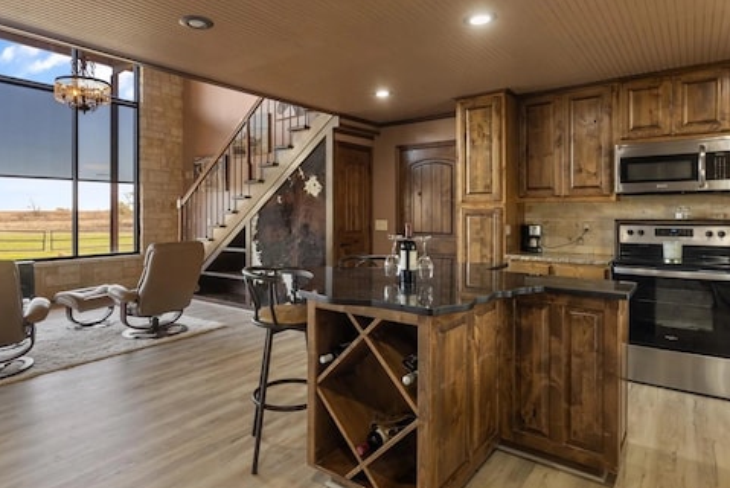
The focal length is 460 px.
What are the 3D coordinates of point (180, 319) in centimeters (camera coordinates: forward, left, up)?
(580, 237, -96)

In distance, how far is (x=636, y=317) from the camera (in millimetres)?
3932

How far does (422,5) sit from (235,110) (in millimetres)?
6433

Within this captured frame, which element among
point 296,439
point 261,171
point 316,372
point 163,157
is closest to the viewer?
point 316,372

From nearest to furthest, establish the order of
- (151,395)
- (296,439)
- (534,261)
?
(296,439) → (151,395) → (534,261)

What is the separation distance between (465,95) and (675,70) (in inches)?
69.0

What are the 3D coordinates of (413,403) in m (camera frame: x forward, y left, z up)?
(2.05, -0.21, -0.69)

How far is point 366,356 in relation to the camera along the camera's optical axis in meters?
2.49

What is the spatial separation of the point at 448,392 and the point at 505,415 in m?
0.79

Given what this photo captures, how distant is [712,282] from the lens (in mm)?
3610

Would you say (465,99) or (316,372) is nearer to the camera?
(316,372)

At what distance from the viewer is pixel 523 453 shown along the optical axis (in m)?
2.68

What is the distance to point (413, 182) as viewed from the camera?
6.05m

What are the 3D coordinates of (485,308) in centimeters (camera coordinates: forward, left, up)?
(240, -61, -33)

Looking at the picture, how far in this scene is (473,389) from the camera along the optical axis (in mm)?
2335

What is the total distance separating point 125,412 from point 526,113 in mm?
4409

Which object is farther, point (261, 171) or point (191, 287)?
point (261, 171)

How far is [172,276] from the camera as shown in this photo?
194 inches

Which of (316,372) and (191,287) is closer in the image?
(316,372)

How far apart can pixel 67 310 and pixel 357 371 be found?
4.29 metres

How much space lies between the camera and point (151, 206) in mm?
8238

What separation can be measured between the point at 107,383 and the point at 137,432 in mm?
1018

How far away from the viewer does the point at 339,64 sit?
3.78 meters
